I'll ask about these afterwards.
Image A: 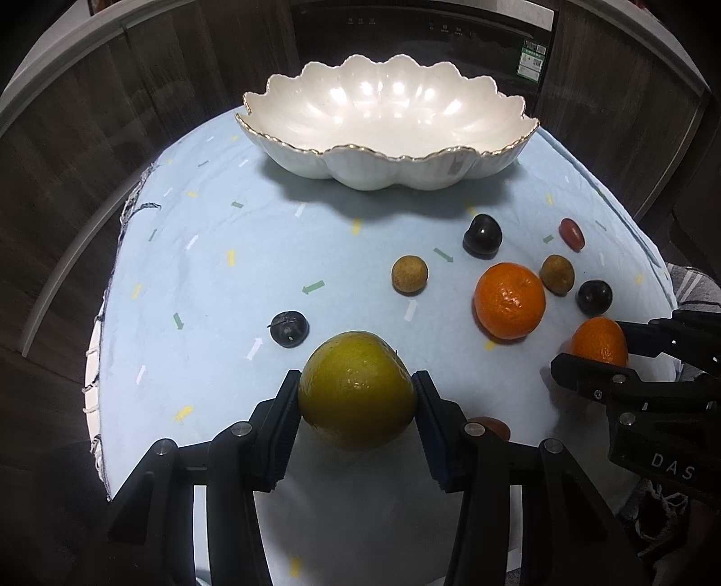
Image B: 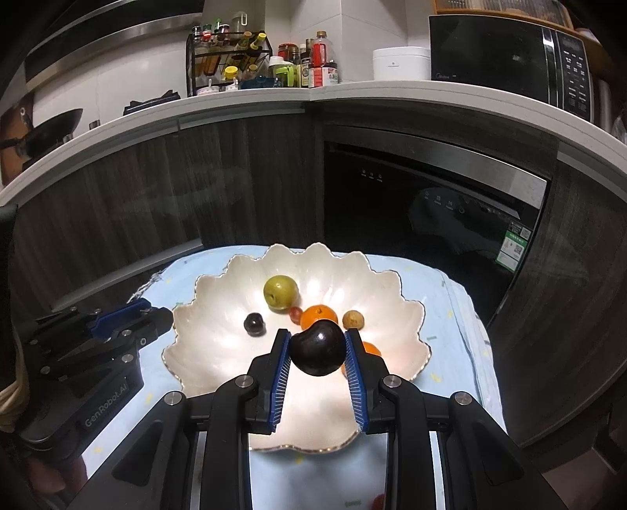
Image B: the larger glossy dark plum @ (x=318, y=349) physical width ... 28 millimetres
